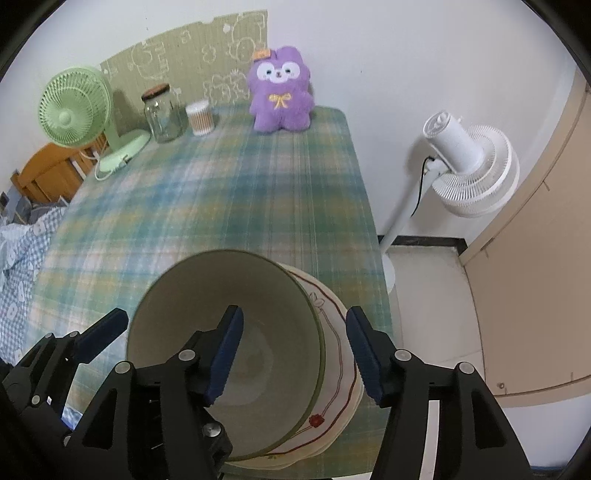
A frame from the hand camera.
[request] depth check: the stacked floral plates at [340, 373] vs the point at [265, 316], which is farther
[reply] stacked floral plates at [340, 373]
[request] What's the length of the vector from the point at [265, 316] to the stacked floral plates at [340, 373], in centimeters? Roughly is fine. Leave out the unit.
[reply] 9
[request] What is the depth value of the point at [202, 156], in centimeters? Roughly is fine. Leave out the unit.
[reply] 40
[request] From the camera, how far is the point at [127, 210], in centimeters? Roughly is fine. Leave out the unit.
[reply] 34
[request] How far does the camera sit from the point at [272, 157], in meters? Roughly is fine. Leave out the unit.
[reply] 0.39
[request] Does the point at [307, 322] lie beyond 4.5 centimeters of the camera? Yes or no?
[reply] Yes.
